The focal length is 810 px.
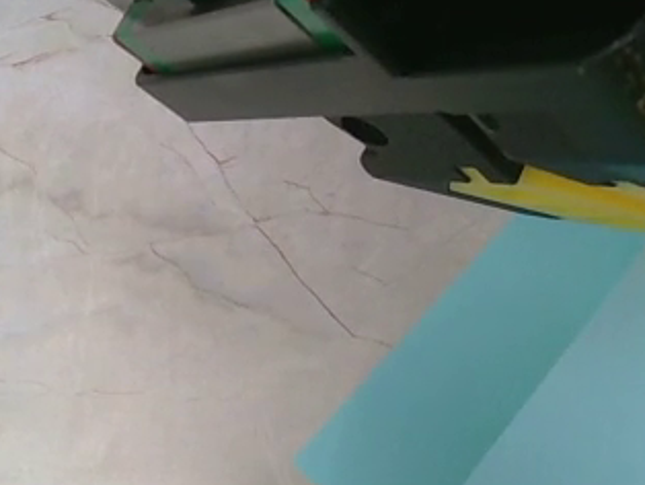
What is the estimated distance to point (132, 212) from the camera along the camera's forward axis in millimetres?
169

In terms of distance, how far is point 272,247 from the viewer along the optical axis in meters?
0.165

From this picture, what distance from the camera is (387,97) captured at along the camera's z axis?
0.242 ft

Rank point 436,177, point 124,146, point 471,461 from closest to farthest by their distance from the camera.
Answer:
point 436,177, point 471,461, point 124,146

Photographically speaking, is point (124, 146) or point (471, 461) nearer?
point (471, 461)

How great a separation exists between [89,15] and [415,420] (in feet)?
0.360

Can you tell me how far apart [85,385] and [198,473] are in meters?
0.029

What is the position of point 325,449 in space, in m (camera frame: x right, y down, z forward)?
(0.001, 0.040, 0.154)

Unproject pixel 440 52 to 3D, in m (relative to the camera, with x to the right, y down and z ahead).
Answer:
(0.010, -0.015, 0.067)

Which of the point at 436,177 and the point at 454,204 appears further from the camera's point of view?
the point at 454,204

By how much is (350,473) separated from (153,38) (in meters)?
0.093

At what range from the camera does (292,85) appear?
3.21 inches

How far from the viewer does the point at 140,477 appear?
156 millimetres

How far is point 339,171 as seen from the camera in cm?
16.7

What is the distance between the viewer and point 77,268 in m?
0.168

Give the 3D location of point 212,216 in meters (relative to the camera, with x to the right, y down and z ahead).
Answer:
(-0.022, -0.005, 0.167)

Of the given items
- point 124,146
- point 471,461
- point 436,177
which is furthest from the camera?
point 124,146

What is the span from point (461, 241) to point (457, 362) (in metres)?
0.024

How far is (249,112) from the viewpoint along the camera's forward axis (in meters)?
0.094

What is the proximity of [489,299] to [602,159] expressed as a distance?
0.307 feet

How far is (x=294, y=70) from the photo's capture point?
0.078 m
